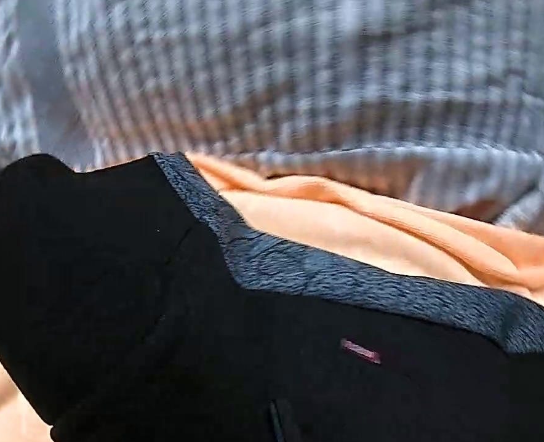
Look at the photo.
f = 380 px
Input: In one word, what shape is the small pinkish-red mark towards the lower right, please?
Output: Rectangular
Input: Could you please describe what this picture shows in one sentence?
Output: A black garment with textured grey trim and a small pinkish-red mark lies on soft orange fabric, with crumpled grey-and-white striped fabric above it.
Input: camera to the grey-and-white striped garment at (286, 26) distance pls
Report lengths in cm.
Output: Around 21.8 cm
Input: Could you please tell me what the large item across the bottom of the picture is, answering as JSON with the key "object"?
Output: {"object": "black garment with grey trim"}
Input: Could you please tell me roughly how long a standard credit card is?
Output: About 8.6 centimetres
